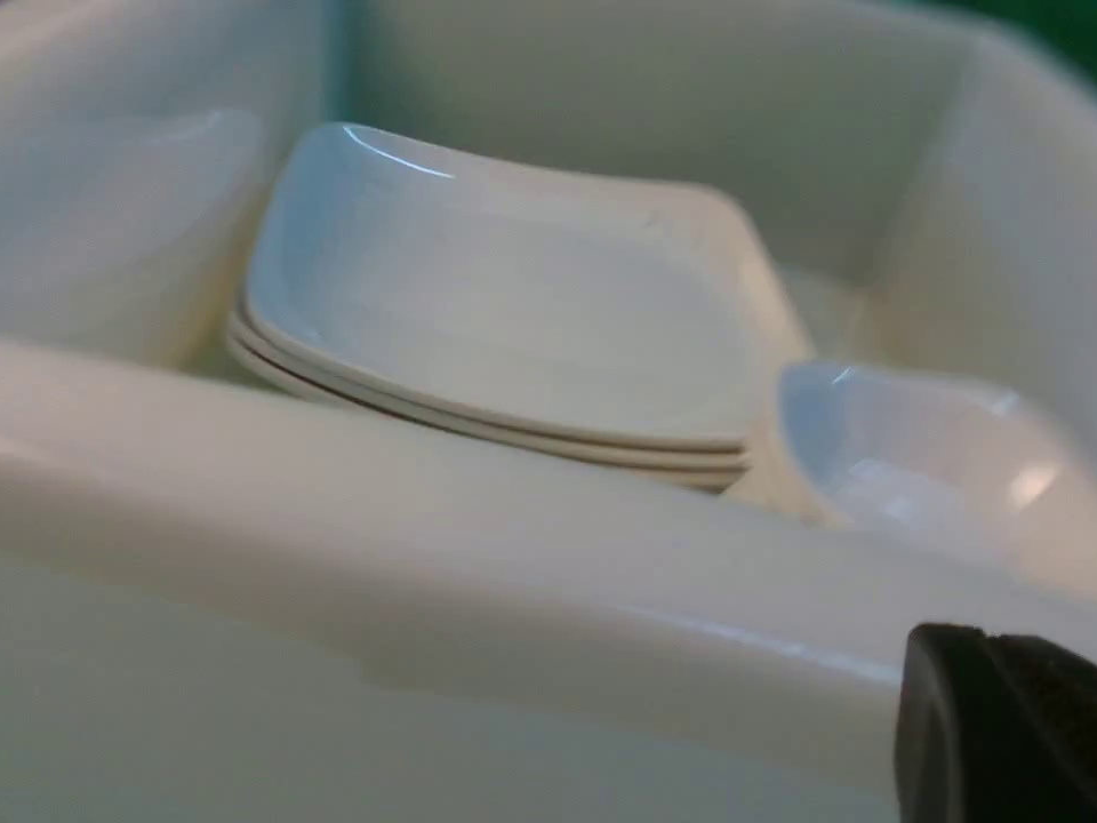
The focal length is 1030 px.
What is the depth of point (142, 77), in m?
0.31
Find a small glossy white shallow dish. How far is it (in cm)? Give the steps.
Position in the image: (550, 301)
Opposite edges: (258, 245), (809, 344)
Apparent size = sqrt((809 - 258)^2 + (344 - 245)^2) = 560 px
Actual size: about 23.0 cm
Depth = focal length * actual size / apparent size = 1030 * 23.0 / 560 = 42.3 cm
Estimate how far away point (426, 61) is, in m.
0.55
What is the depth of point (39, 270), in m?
0.27
